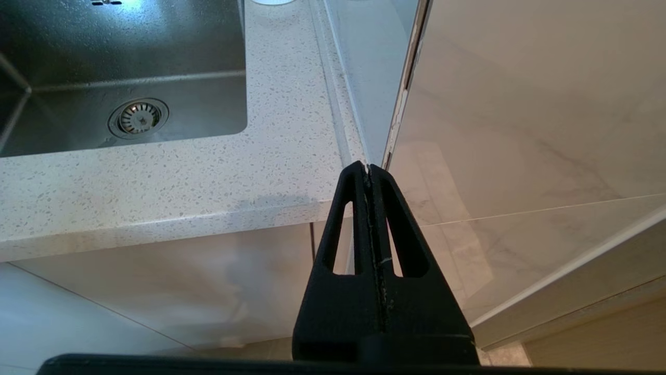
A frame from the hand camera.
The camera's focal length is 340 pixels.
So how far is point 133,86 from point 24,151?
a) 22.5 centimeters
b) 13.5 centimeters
a)
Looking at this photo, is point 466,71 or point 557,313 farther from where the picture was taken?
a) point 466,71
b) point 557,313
b)
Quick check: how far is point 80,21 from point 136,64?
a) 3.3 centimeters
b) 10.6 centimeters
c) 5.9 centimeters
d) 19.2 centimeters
b)
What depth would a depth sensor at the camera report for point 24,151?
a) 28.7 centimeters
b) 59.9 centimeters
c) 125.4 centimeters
b)
